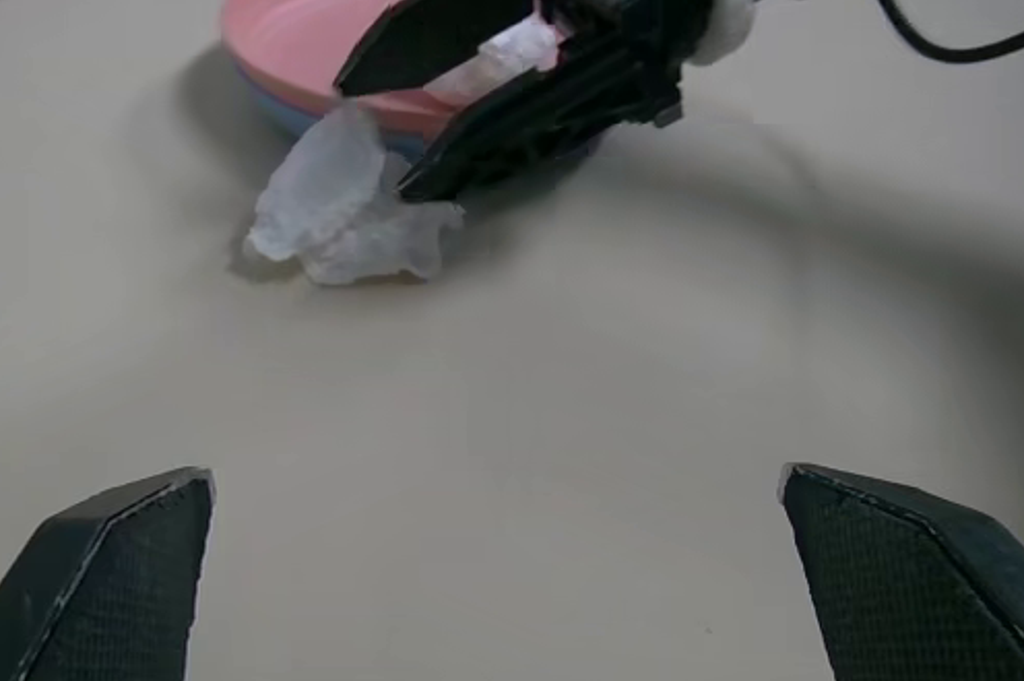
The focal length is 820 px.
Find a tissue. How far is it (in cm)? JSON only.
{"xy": [329, 213], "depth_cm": 28.0}
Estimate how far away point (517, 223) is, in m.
0.31
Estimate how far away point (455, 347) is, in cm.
26.2
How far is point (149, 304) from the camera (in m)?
0.28
